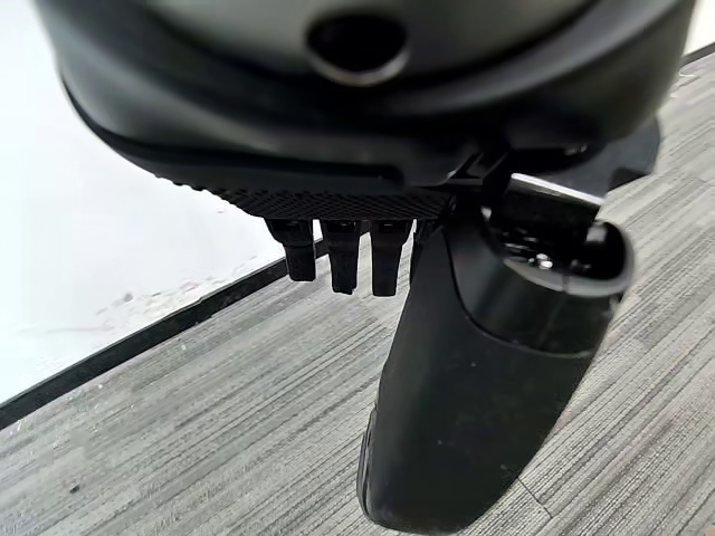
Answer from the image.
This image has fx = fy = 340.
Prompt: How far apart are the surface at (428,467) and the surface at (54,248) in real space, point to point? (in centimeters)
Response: 63.7

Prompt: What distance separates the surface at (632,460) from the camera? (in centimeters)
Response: 48.5

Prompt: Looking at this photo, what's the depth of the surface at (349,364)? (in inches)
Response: 24.3

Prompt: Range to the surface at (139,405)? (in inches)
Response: 23.6

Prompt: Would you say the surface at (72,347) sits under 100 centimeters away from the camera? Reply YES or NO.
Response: YES

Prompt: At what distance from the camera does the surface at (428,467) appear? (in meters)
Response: 0.072

